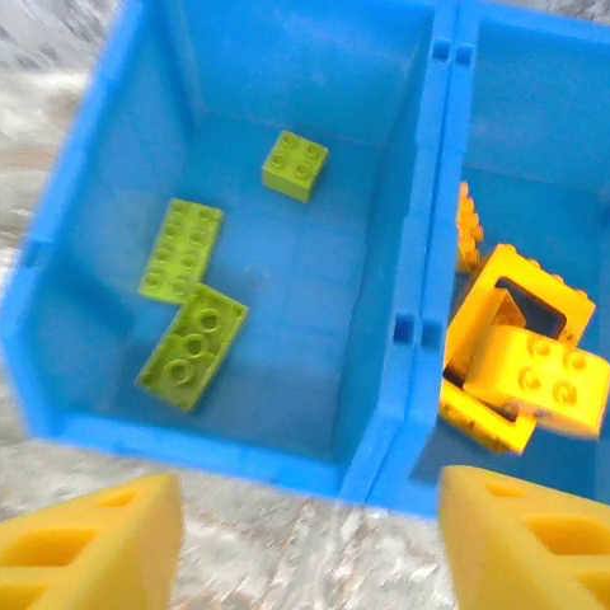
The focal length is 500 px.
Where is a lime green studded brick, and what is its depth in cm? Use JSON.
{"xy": [295, 162], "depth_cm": 30.8}
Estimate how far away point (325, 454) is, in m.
0.275
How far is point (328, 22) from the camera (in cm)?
25.1
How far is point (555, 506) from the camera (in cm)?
7.3
